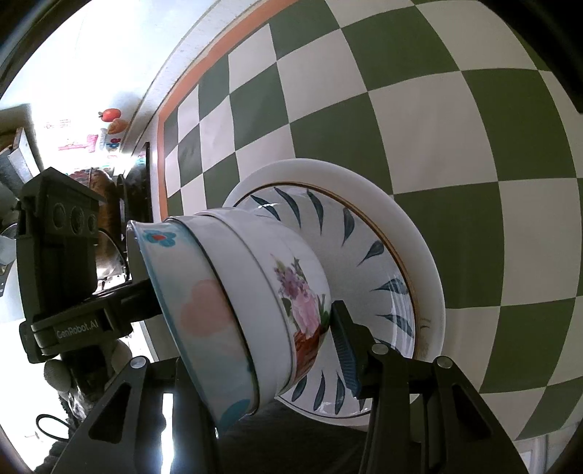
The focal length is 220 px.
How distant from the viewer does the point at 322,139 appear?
155mm

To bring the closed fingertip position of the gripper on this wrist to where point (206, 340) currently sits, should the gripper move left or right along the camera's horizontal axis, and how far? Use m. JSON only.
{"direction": "left", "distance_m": 0.025}

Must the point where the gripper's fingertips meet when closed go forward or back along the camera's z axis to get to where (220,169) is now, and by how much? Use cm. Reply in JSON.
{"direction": "forward", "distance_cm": 10.9}

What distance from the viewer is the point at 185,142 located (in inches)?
11.26

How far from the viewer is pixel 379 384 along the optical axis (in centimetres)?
6.1

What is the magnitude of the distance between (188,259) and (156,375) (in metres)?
0.048

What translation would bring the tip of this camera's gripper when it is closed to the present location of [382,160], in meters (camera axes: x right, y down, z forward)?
(0.059, -0.093, 0.003)

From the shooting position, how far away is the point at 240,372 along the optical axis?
0.062m

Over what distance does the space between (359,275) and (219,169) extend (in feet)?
0.640

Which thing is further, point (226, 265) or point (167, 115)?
point (167, 115)

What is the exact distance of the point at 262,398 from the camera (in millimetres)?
69

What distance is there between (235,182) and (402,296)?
0.189 meters

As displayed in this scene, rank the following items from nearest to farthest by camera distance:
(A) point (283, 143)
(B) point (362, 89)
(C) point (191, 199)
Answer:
1. (B) point (362, 89)
2. (A) point (283, 143)
3. (C) point (191, 199)

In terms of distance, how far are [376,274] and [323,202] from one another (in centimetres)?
5.2

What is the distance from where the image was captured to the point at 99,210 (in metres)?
0.338

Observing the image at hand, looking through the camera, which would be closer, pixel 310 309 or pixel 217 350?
pixel 217 350

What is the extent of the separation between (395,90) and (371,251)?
11.0 centimetres

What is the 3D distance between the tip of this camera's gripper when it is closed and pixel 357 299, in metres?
0.040

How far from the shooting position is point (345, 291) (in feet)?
0.447

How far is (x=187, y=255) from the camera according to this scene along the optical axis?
6.7 centimetres

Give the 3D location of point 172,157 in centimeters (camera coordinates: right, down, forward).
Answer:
(-19.9, -14.9, 32.1)

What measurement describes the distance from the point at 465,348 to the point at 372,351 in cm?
10.2

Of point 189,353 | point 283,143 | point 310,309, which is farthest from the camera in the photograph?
point 283,143

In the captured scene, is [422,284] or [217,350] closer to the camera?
[217,350]

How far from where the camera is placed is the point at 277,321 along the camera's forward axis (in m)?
0.073

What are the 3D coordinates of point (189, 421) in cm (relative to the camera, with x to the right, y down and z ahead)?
(-2.8, 4.9, 4.4)

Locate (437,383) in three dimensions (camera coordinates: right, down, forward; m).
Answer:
(0.051, 0.048, 0.056)
